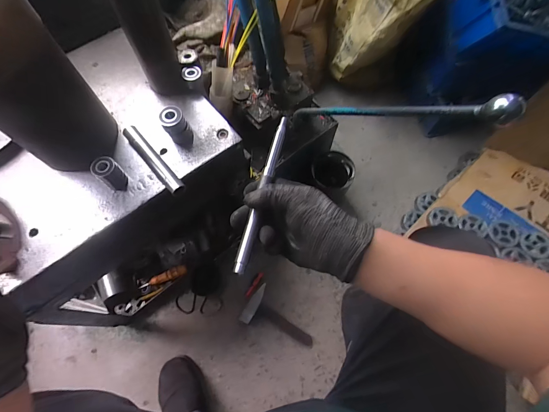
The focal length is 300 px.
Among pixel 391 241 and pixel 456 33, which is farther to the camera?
pixel 456 33

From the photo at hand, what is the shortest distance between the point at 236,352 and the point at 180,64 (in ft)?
2.295

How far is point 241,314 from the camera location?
799 mm

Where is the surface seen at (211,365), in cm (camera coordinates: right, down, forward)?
(-16.5, 42.2, 78.1)

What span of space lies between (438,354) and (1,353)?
0.433m

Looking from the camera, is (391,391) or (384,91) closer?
(391,391)

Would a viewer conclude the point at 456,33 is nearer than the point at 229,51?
No

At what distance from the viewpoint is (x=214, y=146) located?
505 millimetres

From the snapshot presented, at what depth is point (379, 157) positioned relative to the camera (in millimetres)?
1007

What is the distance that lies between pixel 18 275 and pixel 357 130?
99.6cm

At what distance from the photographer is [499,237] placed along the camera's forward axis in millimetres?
831

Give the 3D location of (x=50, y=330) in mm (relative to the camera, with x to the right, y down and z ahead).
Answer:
(-611, 340, 807)

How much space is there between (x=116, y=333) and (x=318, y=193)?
0.770m

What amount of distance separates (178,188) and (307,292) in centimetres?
52.0

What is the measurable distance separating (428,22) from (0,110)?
103.6cm

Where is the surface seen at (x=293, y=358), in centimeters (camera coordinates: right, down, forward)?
(4.9, 40.6, 78.5)

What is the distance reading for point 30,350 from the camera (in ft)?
2.567

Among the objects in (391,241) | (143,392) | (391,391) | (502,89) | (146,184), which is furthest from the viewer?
(502,89)

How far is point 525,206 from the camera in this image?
0.894 metres

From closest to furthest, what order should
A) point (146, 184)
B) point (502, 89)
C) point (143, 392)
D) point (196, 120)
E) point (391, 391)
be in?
point (391, 391)
point (146, 184)
point (196, 120)
point (143, 392)
point (502, 89)

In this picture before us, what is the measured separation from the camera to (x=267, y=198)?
0.321 m

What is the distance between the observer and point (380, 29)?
79.0 centimetres

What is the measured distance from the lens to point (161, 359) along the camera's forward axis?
0.781 meters
